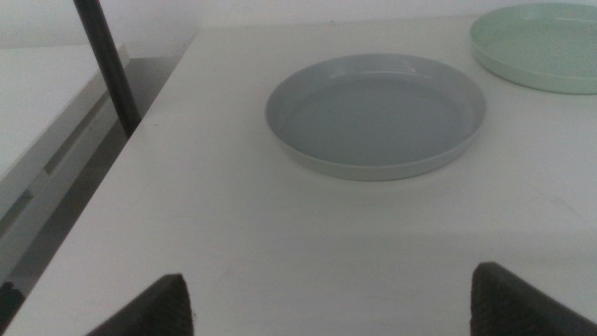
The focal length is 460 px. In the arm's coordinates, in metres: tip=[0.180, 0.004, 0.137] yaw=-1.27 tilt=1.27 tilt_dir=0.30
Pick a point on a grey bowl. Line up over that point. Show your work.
Grey bowl: at (376, 114)
Going straight down, the gripper lands: below the picture
Gap right in the picture ≈ 0.048 m
Gap up in the picture ≈ 0.289 m
Picture right, in the arm's axes = (cos(yaw), sin(yaw)) = (cos(-1.27), sin(-1.27)) = (0.296, -0.955)
Picture up, in the arm's axes = (-sin(yaw), cos(yaw)) = (0.955, 0.296)
Move = gap right × picture right + gap up × picture up = 0.048 × (0.296, -0.955) + 0.289 × (0.955, 0.296) = (0.290, 0.040) m
Target = tip + move = (0.180, 0.004) + (0.290, 0.040) = (0.470, 0.044) m
Length of the move = √(0.290² + 0.040²) = 0.293 m
Lined up already (within 0.02 m)? 0.293 ≥ 0.02, so no
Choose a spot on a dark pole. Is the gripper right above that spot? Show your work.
Dark pole: at (107, 66)
Going straight down, the gripper lands: below the picture
Gap right in the picture ≈ -0.186 m
Gap up in the picture ≈ 0.310 m
Picture right, in the arm's axes = (cos(yaw), sin(yaw)) = (cos(-1.27), sin(-1.27)) = (0.296, -0.955)
Picture up, in the arm's axes = (-sin(yaw), cos(yaw)) = (0.955, 0.296)
Move = gap right × picture right + gap up × picture up = -0.186 × (0.296, -0.955) + 0.310 × (0.955, 0.296) = (0.241, 0.269) m
Target = tip + move = (0.180, 0.004) + (0.241, 0.269) = (0.421, 0.273) m
Length of the move = √(0.241² + 0.269²) = 0.361 m
Lined up (within 0.02 m)? 0.361 ≥ 0.02, so no
